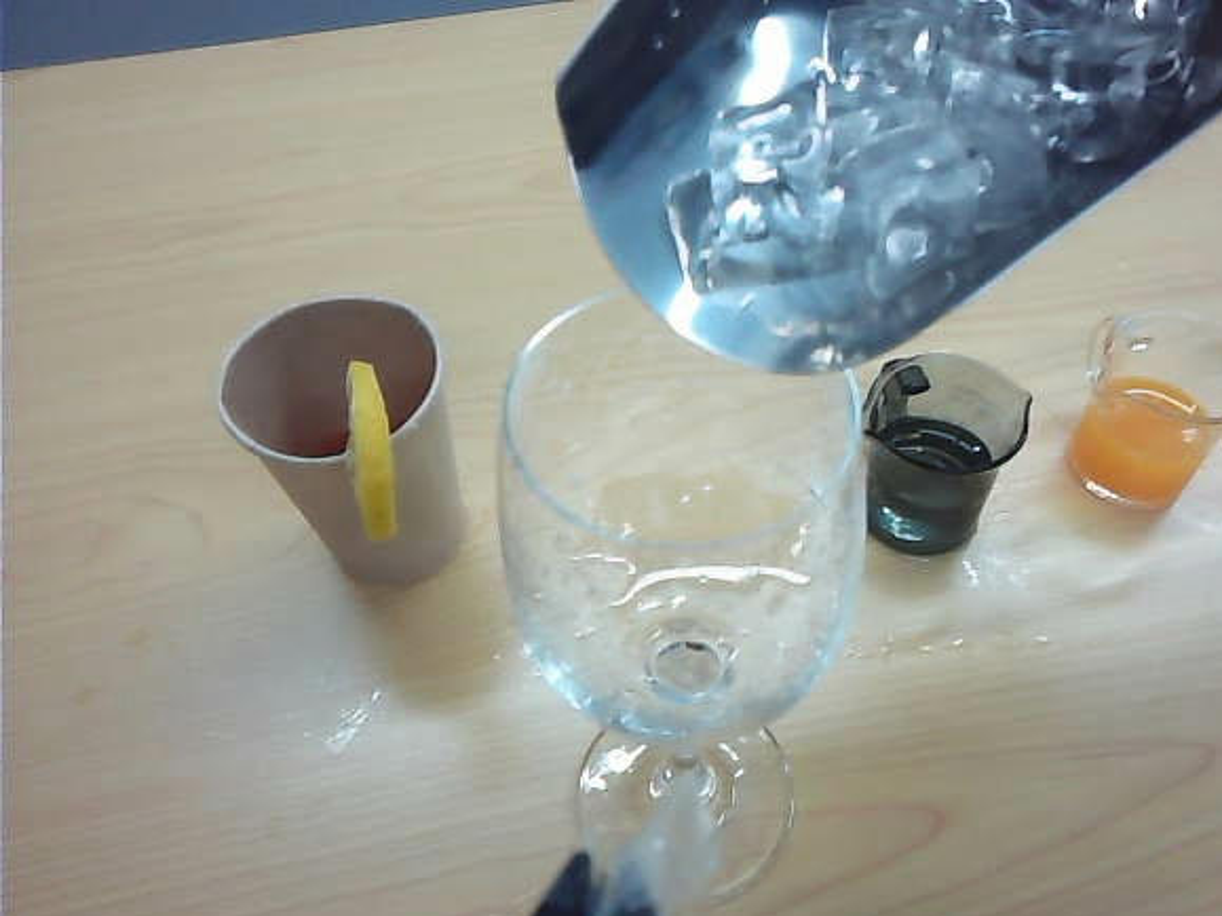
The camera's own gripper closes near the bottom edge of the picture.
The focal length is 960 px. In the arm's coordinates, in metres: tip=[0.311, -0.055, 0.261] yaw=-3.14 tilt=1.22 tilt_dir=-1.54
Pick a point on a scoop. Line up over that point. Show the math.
Scoop: pixel (659, 64)
Going straight down, the gripper lands: below the image
Offset right in the image ≈ 0.001 m
Offset up in the image ≈ 0.137 m
Image right, in the arm's axes = (cos(yaw), sin(yaw)) = (cos(-3.14), sin(-3.14)) = (-1.000, -0.002)
Image up, in the arm's axes = (-sin(yaw), cos(yaw)) = (0.002, -1.000)
Move = offset right · image right + offset up · image up = 0.001 · (-1.000, -0.002) + 0.137 · (0.002, -1.000) = (-0.001, -0.137) m
Goal = tip + move = (0.311, -0.055) + (-0.001, -0.137) = (0.310, -0.192) m
Length of the move = √((-0.001)² + (-0.137)²) = 0.137 m
Lined up before moving (within 0.02 m)? 0.137 ≥ 0.02, so no
